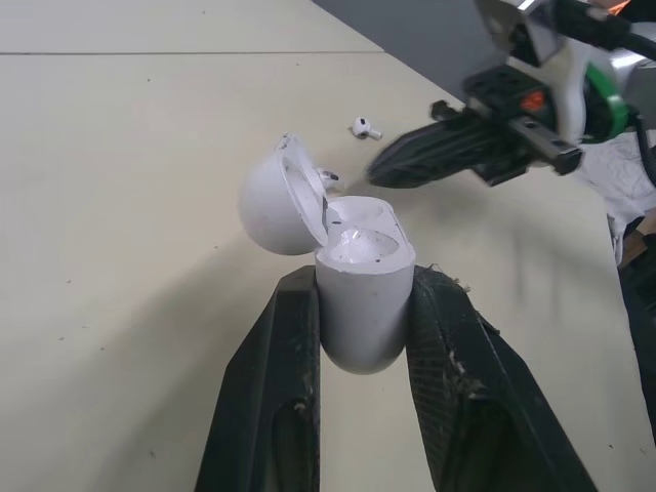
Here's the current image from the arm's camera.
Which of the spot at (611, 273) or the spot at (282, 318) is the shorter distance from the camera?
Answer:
The spot at (282, 318).
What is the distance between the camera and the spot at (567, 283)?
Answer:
Approx. 12.1 inches.
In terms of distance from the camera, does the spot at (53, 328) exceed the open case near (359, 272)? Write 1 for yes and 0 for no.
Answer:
1
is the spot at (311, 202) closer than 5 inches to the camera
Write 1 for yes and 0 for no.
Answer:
1
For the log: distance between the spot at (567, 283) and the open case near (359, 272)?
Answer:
Approx. 11.4 inches.
